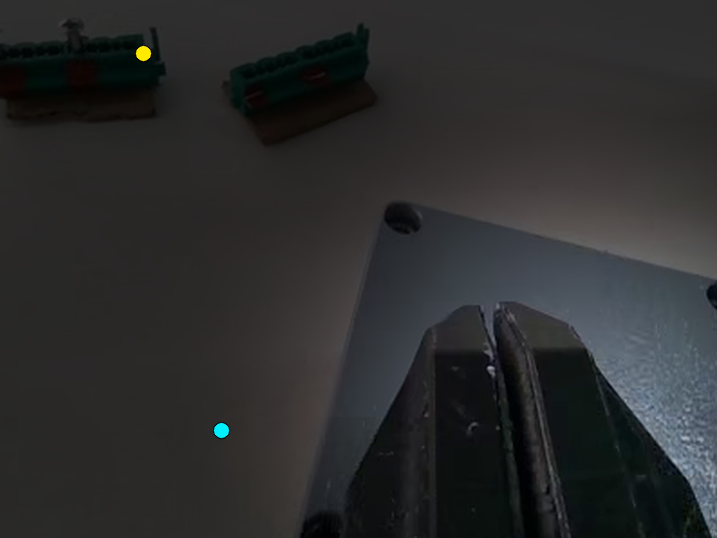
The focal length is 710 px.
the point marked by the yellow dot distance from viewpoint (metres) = 0.217
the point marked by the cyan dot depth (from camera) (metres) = 0.168
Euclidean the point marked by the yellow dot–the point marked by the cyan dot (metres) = 0.117
